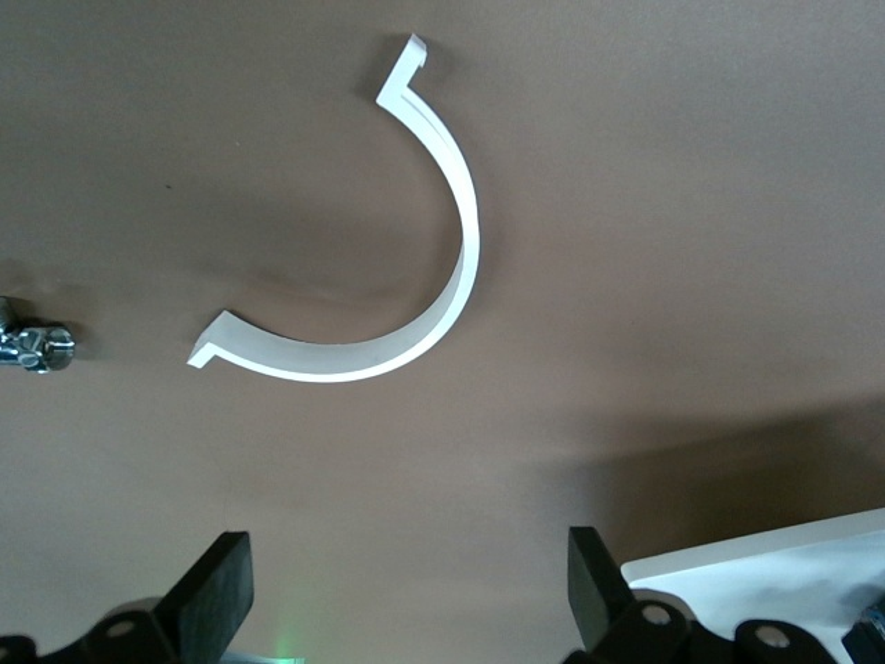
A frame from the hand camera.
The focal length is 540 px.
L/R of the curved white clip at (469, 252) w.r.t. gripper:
right
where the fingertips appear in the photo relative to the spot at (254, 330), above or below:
below
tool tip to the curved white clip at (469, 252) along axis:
9 cm
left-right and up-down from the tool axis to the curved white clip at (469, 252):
right: 2 cm; up: 9 cm
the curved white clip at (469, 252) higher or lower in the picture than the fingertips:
higher
